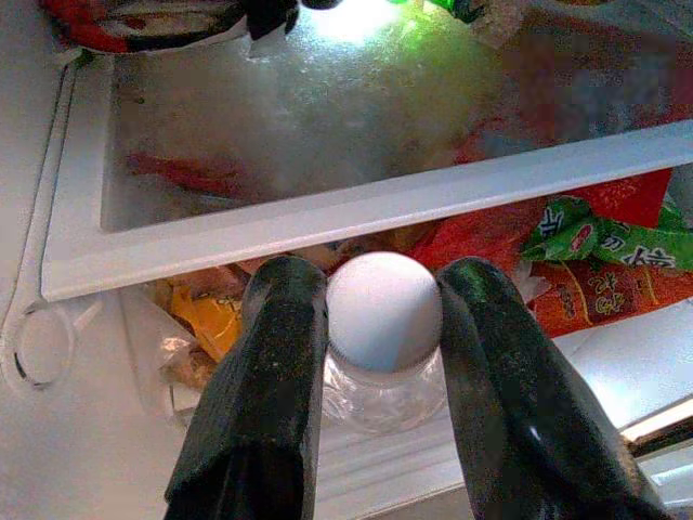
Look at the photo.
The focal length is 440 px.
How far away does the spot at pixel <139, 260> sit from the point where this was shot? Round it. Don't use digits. Twenty-five centimetres
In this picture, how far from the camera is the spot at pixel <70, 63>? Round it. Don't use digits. Thirty-two centimetres
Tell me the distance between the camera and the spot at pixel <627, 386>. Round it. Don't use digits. Sixty centimetres
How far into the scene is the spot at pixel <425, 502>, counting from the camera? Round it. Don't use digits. Sixty-eight centimetres
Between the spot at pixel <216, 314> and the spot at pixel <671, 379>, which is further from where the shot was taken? The spot at pixel <671, 379>
